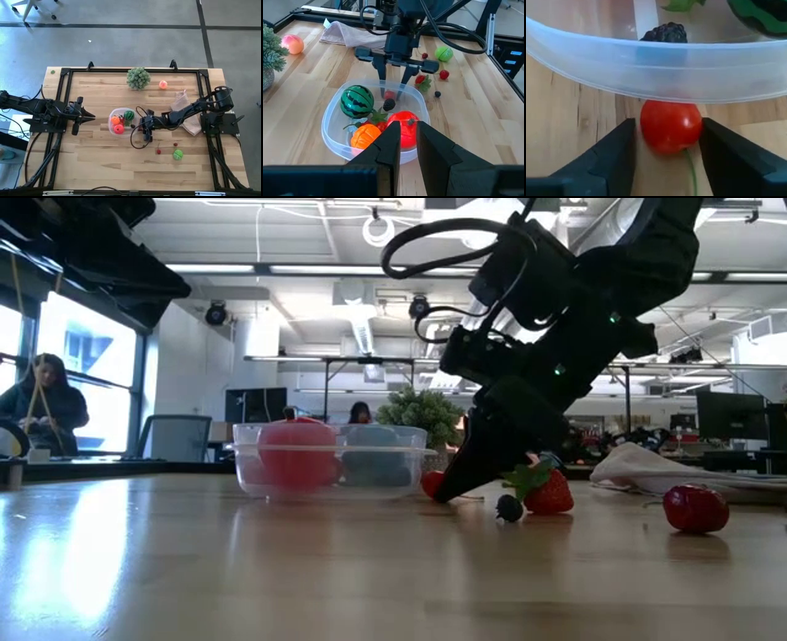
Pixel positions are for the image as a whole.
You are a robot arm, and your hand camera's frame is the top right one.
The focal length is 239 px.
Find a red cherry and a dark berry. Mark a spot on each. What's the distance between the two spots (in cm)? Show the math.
Red cherry: pixel (670, 125), depth: about 9.9 cm
Dark berry: pixel (665, 32), depth: about 9.9 cm
Gap across the image: about 3.9 cm
Depth gap = 9.9 - 9.9 = 0.0 cm
Straight-line distance = sqrt(gap across the image^2 + depth gap^2) = sqrt(3.9^2 + 0.0^2) = 3.9 cm
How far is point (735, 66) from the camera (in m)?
0.073
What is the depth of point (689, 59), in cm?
7.1
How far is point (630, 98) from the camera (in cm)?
11.9
